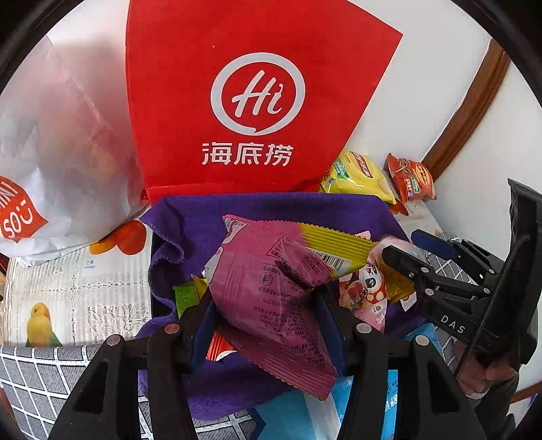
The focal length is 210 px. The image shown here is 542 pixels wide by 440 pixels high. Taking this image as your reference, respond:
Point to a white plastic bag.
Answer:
(58, 142)

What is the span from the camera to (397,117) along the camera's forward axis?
0.325m

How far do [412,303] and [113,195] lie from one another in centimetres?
38.6

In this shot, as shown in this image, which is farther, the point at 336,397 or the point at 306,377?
the point at 336,397

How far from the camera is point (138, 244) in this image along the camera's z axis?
0.211m

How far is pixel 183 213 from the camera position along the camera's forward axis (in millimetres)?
225

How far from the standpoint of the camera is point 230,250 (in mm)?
103

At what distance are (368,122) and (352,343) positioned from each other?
0.399 metres

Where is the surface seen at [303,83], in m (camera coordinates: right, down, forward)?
(0.031, -0.132, 0.145)

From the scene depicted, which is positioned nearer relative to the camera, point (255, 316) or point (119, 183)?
point (255, 316)

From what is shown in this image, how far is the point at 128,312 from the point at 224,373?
11.2 cm

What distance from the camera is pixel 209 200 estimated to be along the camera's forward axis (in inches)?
8.95

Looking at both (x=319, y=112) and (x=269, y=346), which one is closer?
(x=269, y=346)

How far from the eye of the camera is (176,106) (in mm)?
136

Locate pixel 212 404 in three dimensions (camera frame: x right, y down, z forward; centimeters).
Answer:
(-4.0, 12.4, 11.0)

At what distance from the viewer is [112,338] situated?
6.1cm

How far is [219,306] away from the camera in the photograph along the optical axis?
0.098m

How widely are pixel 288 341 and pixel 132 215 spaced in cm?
23.7
